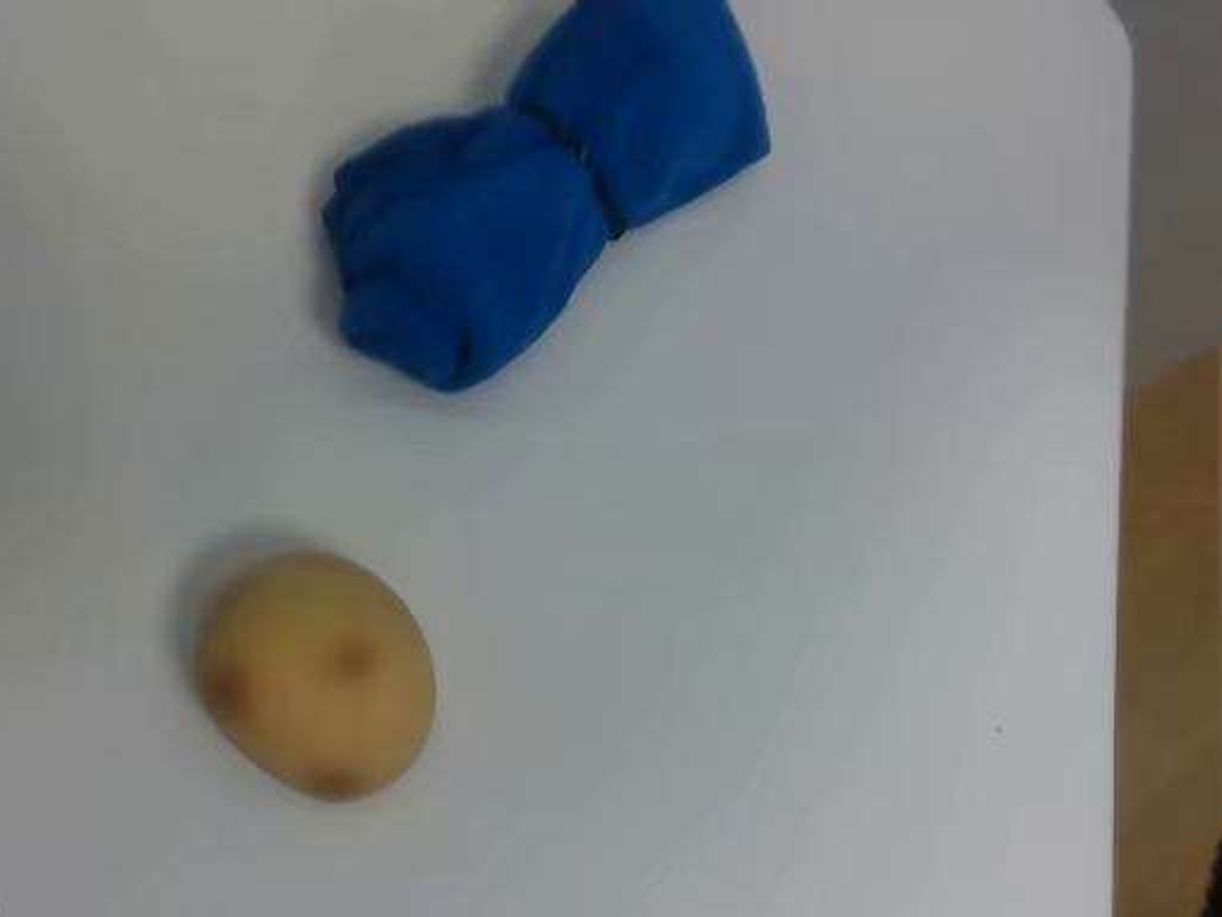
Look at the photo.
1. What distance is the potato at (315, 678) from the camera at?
15.8 inches
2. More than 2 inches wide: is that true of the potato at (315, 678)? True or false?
true
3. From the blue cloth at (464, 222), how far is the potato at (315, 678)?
5.6 inches
